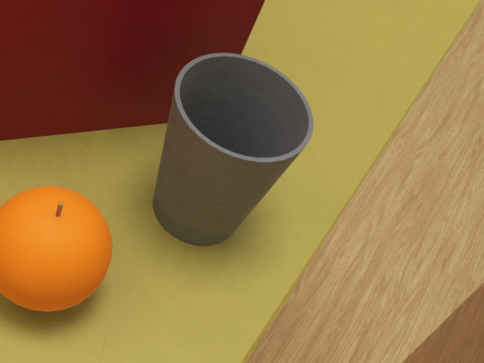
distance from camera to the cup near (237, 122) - 53.7 centimeters
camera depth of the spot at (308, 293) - 151.1 centimeters
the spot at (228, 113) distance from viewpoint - 53.4 centimeters
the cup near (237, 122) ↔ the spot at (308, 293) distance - 101.1 centimeters
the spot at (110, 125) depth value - 57.2 centimeters
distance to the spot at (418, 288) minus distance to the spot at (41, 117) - 106.9 centimeters
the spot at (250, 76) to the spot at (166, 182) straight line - 8.4 centimeters
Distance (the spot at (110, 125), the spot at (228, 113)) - 9.0 centimeters
